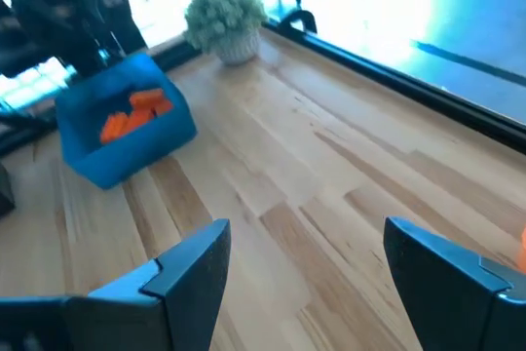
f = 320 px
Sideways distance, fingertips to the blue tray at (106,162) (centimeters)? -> left 25.8
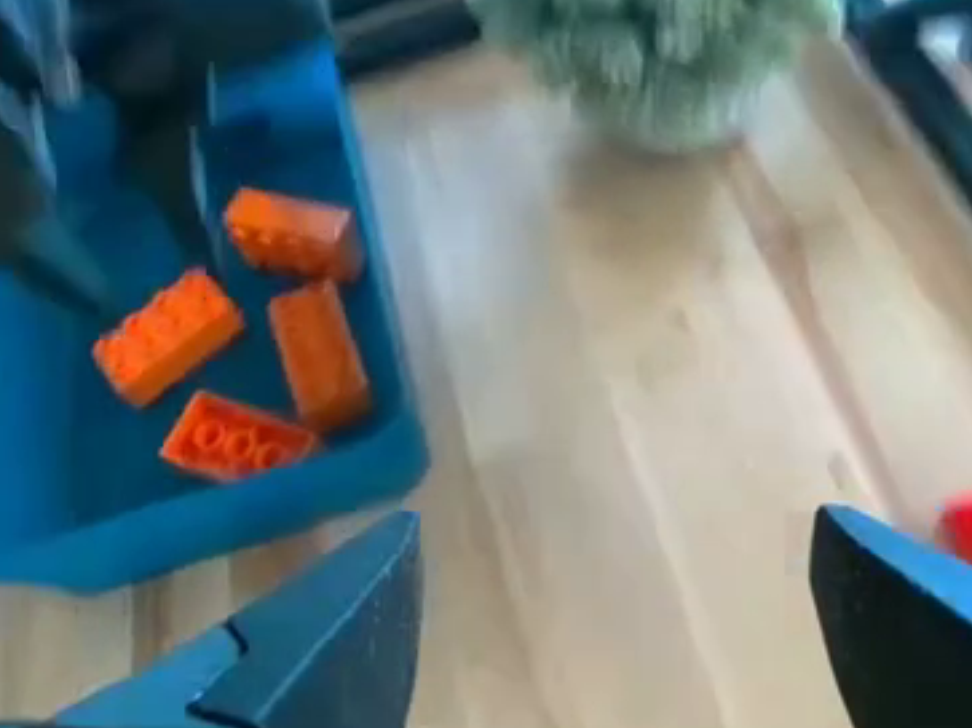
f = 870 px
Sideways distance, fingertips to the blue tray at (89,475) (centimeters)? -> left 22.6
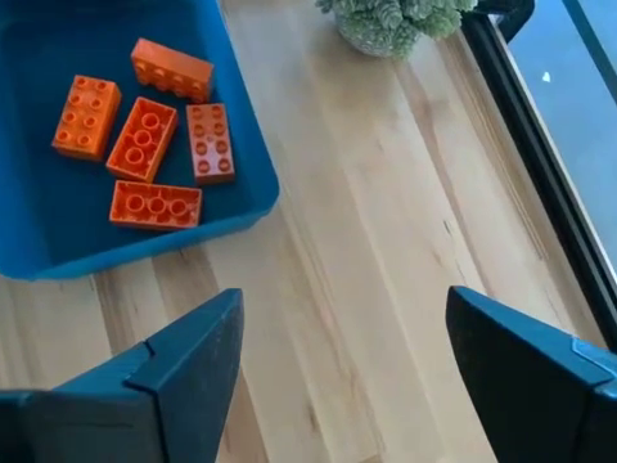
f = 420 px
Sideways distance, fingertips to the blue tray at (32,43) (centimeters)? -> left 25.2
